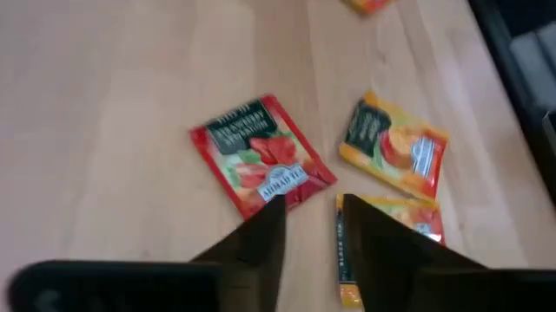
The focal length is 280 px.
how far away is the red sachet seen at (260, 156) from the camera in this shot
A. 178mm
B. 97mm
A.

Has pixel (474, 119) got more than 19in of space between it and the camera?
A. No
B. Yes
A.

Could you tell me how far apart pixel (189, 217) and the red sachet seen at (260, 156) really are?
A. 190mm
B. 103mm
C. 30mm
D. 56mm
D.

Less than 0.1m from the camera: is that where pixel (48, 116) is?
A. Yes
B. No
B.

